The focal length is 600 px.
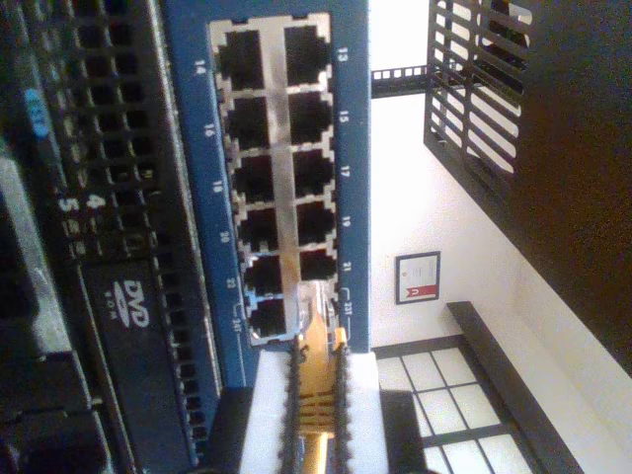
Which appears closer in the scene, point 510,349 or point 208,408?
point 208,408

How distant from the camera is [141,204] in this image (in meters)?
0.133

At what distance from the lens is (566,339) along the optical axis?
4.330 m

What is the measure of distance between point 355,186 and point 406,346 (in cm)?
475.4

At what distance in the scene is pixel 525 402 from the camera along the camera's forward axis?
4047mm

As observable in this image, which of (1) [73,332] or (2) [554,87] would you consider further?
(2) [554,87]

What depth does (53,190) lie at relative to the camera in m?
0.127

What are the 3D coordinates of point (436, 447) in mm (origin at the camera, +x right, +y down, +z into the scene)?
(718, 1346, 3821)

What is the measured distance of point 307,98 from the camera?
14.1cm

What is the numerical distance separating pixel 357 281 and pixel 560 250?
24.5 centimetres

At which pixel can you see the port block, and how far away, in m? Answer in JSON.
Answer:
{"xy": [286, 178], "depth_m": 0.149}

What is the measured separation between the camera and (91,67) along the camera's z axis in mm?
118

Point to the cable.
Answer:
(316, 396)

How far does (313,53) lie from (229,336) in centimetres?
8.0

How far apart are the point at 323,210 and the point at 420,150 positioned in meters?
4.062

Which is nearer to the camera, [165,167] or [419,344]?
[165,167]

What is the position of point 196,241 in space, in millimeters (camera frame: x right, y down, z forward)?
(-31, 2, 145)

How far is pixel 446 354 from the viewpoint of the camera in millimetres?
4630

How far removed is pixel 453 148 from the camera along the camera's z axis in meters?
0.546
